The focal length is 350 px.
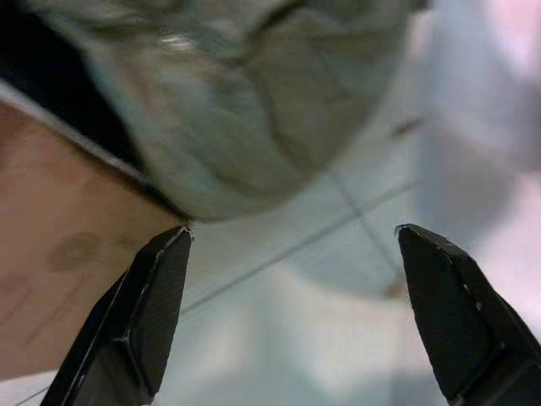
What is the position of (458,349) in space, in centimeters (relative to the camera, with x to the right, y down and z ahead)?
(4.2, 3.4, 7.7)

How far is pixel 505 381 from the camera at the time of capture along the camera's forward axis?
65 millimetres

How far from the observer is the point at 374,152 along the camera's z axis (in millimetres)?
793

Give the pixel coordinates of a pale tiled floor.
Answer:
[279, 337]

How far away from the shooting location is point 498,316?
6.9cm

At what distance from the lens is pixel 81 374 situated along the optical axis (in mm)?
60

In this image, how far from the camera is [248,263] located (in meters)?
0.770

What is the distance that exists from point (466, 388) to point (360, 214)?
0.693m

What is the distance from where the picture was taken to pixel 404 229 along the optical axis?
0.113 m

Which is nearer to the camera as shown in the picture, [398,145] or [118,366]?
[118,366]

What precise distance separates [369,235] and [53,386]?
0.708m

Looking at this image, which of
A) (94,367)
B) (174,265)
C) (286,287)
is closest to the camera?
(94,367)

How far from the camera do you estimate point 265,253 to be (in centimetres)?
76.8

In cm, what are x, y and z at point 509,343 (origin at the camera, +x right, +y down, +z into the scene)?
(4.4, 2.7, 6.4)

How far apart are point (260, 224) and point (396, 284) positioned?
0.316m

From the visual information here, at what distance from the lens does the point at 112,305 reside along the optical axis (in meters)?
0.072

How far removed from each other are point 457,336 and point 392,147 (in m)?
0.761

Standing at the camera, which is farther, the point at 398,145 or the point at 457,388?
the point at 398,145
